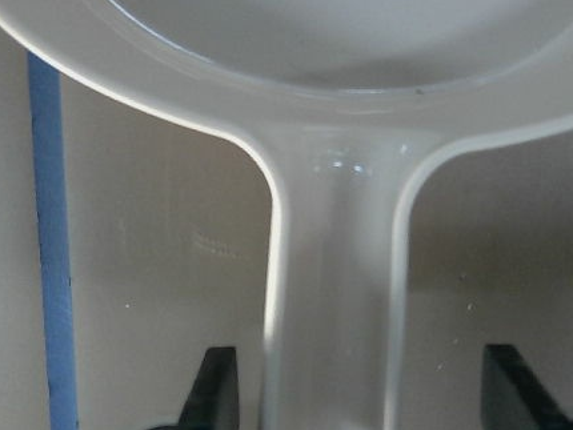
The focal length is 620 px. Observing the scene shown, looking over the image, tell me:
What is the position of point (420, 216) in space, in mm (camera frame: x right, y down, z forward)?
(44, 0, 202)

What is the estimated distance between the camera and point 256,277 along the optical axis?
8.21 inches

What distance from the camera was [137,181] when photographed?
20.5cm

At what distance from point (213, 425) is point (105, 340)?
0.112 metres

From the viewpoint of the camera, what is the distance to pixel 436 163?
5.66 inches

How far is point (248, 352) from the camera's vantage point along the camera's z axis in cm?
21.3

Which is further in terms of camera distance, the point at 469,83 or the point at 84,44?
the point at 469,83

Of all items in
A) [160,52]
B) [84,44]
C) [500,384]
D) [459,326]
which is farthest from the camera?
[459,326]

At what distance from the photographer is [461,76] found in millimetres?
190

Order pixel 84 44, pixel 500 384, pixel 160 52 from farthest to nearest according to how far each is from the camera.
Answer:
pixel 160 52, pixel 84 44, pixel 500 384

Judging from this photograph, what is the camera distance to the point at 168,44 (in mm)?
191

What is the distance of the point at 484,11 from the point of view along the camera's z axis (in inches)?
7.33

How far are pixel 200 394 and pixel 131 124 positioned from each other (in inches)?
4.14

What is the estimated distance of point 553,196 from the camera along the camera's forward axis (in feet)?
0.652

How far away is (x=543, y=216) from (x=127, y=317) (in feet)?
0.468

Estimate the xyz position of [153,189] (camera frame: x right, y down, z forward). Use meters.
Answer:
(-0.043, -0.008, 0.205)

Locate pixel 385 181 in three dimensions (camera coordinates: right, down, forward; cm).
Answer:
(2.3, -0.8, 14.5)

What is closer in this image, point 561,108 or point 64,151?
point 561,108

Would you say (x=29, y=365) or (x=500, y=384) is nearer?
(x=500, y=384)

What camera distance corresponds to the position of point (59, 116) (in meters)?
0.203

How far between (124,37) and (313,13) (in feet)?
0.184

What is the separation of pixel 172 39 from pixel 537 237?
0.434ft

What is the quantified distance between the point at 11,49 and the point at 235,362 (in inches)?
4.97
